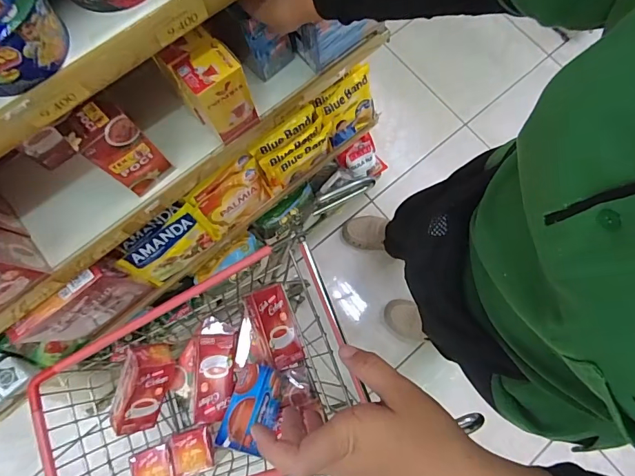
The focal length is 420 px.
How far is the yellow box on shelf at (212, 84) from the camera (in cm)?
53.5
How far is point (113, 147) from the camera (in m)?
0.49
